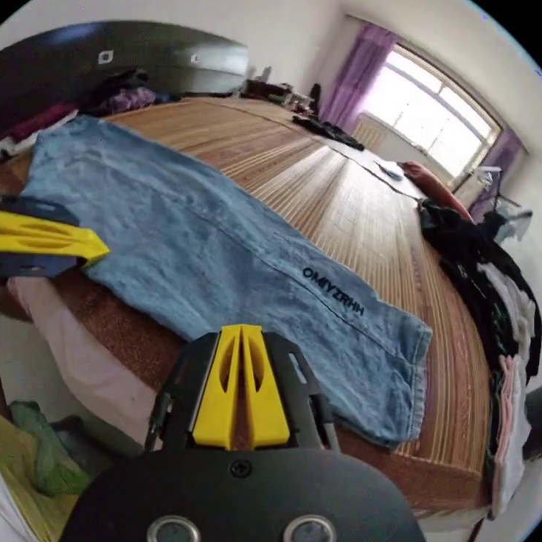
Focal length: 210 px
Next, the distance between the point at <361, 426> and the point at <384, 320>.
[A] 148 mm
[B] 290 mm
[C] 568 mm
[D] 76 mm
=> [A]
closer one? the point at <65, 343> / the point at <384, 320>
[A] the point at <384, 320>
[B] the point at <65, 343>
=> [B]
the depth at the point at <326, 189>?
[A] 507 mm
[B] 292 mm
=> [A]
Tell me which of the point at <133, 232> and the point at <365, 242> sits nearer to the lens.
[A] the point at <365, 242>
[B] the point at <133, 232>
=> [B]
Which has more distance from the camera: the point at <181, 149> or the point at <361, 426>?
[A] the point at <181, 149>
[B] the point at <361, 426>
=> [A]
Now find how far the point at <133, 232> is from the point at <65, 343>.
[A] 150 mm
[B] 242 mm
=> [A]
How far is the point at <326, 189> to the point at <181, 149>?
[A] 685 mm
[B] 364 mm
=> [B]
